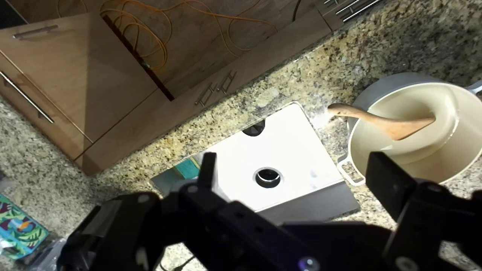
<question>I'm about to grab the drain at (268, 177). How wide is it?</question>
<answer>9.7 cm.</answer>
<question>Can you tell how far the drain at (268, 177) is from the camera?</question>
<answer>97.7 cm.</answer>
